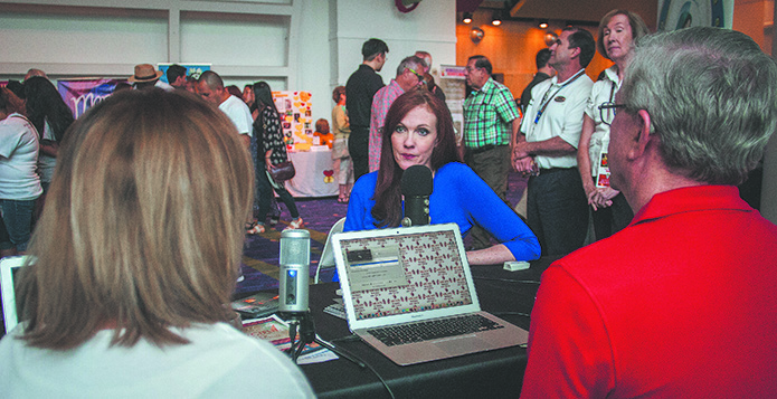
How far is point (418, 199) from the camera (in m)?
1.58
